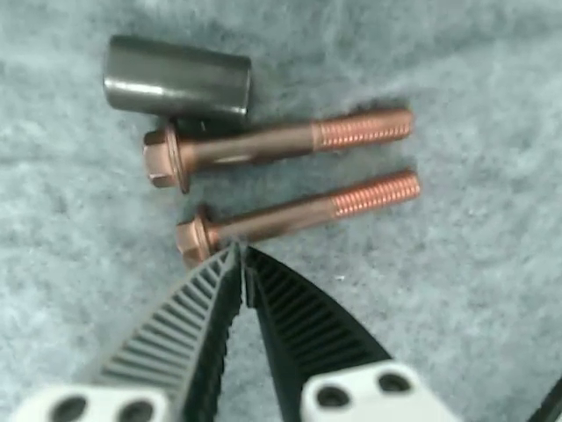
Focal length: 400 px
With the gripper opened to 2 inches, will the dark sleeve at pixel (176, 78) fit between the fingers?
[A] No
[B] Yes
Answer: B
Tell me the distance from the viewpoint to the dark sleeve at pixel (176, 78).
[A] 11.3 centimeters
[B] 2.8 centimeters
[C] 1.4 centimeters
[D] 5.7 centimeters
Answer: A
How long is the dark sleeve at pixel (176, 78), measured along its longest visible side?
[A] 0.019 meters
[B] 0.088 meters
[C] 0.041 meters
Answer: C
